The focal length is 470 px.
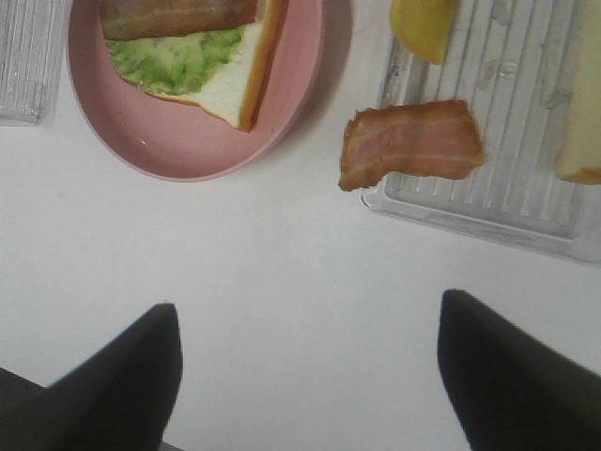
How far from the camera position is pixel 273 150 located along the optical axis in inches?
13.38

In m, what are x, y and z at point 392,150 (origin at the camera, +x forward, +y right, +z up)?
(0.276, 0.053, 0.034)

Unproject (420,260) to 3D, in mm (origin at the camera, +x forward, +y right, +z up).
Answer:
(310, 78, -35)

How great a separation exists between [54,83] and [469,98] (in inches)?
13.08

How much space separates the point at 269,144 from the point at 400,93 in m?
0.093

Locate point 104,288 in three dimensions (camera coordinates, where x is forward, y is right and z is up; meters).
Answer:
(0.393, -0.163, -0.067)

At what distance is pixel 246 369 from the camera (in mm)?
353

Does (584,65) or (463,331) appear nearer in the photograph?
(463,331)

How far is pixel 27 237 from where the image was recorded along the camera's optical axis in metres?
0.419

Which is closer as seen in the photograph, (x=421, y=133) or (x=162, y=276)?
(x=421, y=133)

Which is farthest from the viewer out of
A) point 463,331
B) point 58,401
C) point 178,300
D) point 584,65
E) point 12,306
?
point 12,306

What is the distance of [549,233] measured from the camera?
0.935 ft

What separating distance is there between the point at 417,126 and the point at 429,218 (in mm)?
60

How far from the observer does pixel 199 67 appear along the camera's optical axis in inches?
12.82

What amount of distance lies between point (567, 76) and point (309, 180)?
17.0cm

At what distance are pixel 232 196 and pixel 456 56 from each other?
18.1cm

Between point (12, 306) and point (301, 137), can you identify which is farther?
point (12, 306)

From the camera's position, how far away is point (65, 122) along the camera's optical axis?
400mm

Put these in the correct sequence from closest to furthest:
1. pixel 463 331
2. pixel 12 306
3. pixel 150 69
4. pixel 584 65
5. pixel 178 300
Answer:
pixel 463 331 < pixel 584 65 < pixel 150 69 < pixel 178 300 < pixel 12 306

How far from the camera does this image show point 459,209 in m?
0.301

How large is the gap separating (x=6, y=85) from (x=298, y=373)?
1.150 ft

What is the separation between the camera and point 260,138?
0.333m

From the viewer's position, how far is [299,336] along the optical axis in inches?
13.32
